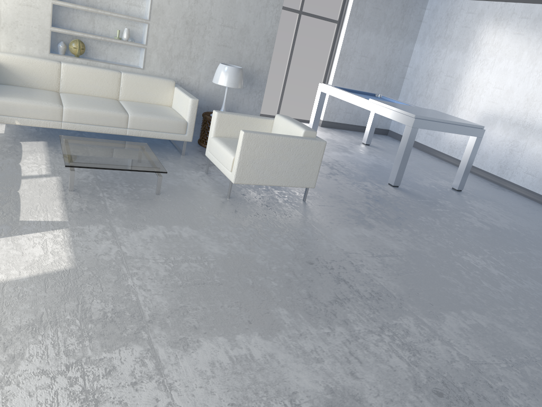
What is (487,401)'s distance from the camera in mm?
2184

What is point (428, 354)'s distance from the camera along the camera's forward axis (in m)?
2.44

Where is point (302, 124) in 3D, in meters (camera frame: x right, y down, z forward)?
(0.28, -0.71, 4.22)

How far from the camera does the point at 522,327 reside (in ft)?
9.66

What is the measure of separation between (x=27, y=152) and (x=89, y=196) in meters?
1.01

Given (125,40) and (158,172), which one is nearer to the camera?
(158,172)

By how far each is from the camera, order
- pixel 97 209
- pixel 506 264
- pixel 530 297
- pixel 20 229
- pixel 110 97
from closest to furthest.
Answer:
pixel 20 229
pixel 97 209
pixel 530 297
pixel 506 264
pixel 110 97

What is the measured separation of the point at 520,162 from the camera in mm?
6644

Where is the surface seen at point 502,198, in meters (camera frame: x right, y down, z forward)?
(3.03, -0.06, 6.14)

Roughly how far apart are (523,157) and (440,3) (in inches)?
125

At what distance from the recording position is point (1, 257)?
7.93ft

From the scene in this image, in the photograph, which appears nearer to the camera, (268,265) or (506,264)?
(268,265)

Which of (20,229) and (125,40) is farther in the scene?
(125,40)

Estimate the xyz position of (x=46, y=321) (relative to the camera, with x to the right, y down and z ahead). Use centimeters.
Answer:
(-97, 51, 204)

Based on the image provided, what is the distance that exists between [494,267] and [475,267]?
22cm

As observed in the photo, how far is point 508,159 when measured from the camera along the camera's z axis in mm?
6812

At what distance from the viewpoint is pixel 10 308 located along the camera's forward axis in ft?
6.78

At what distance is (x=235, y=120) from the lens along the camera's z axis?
14.2ft

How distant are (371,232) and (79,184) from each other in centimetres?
235

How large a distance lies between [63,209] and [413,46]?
730cm

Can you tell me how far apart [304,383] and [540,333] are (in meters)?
1.78

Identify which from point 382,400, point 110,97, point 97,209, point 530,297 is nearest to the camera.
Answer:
point 382,400

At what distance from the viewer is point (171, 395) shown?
71.1 inches
